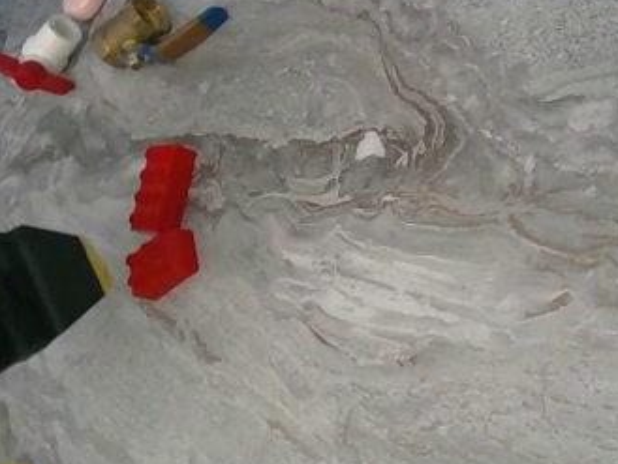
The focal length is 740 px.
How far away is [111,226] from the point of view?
58.9 cm

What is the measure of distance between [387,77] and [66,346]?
33.6cm

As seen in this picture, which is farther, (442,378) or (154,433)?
(154,433)

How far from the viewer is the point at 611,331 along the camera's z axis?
30.3cm

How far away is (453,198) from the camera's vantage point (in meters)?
0.38

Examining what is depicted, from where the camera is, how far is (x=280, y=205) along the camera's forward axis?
0.46m

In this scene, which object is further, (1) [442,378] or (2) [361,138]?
(2) [361,138]

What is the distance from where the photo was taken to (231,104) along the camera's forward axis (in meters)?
0.52

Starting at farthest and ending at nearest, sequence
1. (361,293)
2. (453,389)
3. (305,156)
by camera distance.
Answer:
(305,156), (361,293), (453,389)

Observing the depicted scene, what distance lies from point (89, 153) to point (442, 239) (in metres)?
0.38

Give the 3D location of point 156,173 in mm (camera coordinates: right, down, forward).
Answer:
(-105, -41, 527)

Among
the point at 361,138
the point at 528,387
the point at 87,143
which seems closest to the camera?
the point at 528,387

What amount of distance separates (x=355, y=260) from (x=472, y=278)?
0.08 metres

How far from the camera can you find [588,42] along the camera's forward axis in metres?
0.34

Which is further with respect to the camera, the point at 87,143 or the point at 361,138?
the point at 87,143

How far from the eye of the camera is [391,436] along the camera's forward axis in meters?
0.37

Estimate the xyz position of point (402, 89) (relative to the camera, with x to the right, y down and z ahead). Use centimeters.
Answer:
(5.4, -8.2, 41.7)

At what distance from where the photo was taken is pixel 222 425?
45.0cm

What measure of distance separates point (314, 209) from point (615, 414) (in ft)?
0.70

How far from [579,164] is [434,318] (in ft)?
0.34

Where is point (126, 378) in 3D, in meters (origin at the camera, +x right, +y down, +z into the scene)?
(-0.125, 0.102, 0.528)

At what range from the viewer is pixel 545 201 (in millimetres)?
339

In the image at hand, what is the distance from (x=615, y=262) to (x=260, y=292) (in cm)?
22.1
